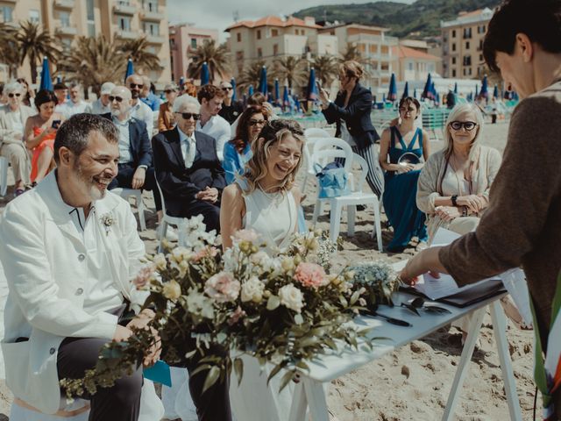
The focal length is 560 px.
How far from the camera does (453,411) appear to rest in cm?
269

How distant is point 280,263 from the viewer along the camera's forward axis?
5.70ft

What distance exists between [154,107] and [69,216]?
911 cm

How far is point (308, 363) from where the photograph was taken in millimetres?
1604

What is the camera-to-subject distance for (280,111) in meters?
32.0

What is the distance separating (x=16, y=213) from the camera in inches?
88.1

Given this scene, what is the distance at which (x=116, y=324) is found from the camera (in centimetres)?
232

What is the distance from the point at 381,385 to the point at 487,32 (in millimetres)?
2304

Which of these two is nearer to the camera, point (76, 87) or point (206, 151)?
point (206, 151)

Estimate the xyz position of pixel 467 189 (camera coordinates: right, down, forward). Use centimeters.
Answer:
(153, -18, 459)

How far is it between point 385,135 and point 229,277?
553 centimetres

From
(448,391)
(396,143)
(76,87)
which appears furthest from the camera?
(76,87)

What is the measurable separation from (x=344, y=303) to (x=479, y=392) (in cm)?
197

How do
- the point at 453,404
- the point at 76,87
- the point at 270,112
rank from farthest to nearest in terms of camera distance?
the point at 76,87
the point at 270,112
the point at 453,404

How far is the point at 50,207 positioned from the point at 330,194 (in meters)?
4.31

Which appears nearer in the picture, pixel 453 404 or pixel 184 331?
pixel 184 331

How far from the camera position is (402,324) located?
187 centimetres

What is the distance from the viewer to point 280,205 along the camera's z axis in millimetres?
3402

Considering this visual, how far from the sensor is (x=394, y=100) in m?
23.9

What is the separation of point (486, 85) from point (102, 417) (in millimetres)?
31659

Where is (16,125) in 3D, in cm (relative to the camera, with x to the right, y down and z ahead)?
(-431, -138, 912)

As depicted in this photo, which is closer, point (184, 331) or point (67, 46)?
point (184, 331)

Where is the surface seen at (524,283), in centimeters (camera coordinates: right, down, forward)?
(95, 29, 218)
